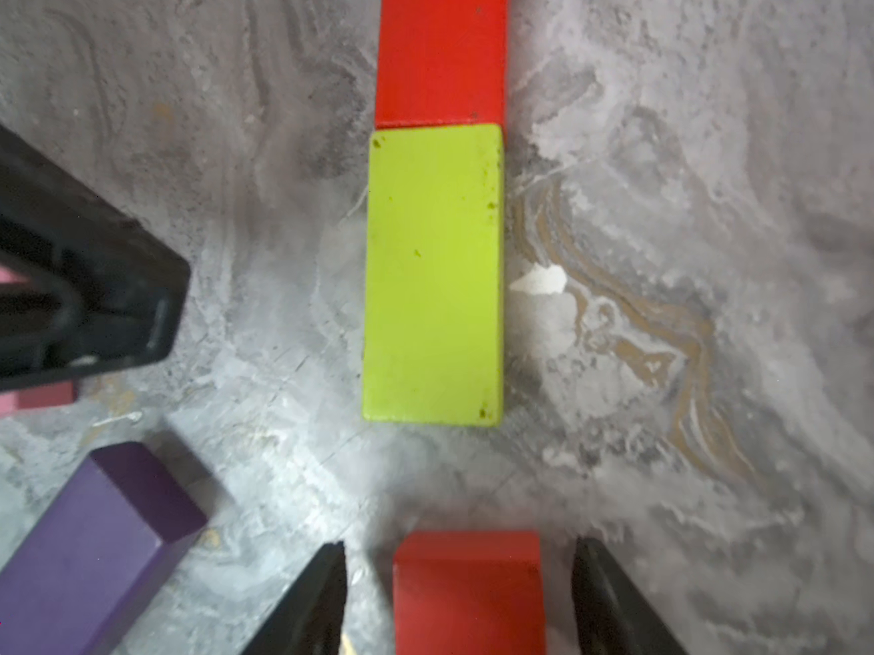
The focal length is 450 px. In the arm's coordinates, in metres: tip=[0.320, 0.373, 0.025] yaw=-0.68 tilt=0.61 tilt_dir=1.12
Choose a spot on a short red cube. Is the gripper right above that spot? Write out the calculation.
Short red cube: at (469, 617)
Spot straight below the gripper: (467, 568)
Gap right in the image: about 0.002 m
Gap up in the image: about -0.006 m
Image right, in the arm's axes = (cos(yaw), sin(yaw)) = (cos(-0.68), sin(-0.68)) = (0.778, -0.629)
Image up, in the arm's axes = (-sin(yaw), cos(yaw)) = (0.629, 0.778)
Move = gap right * image right + gap up * image up = 0.002 * (0.778, -0.629) + (-0.006) * (0.629, 0.778) = (-0.002, -0.006) m
Target = tip + move = (0.320, 0.373) + (-0.002, -0.006) = (0.318, 0.367) m
Length of the move = sqrt((-0.002)^2 + (-0.006)^2) = 0.006 m
Lined up (within 0.02 m)? 0.006 < 0.02, so yes
